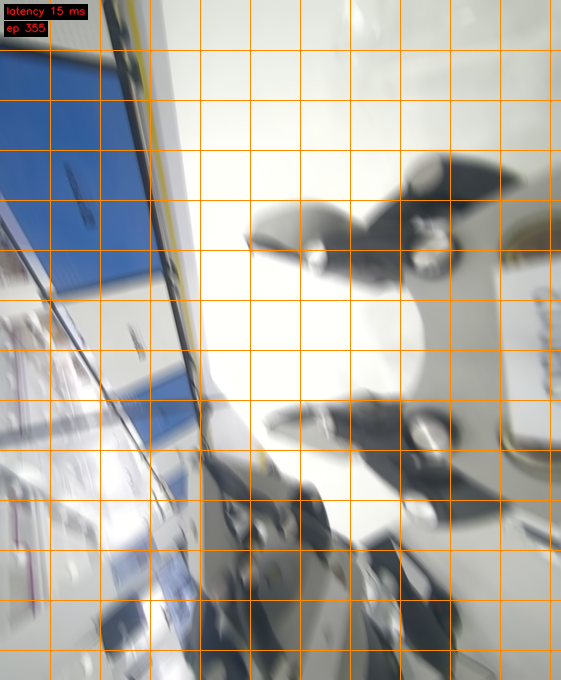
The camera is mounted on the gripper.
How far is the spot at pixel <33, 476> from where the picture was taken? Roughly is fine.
3.88 m
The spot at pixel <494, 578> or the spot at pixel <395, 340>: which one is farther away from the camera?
the spot at pixel <494, 578>
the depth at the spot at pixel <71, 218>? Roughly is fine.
1.39 m
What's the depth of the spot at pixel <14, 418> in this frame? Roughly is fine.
4.19 m
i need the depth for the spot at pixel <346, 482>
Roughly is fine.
0.38 m
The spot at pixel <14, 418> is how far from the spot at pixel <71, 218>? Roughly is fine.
4.90 m
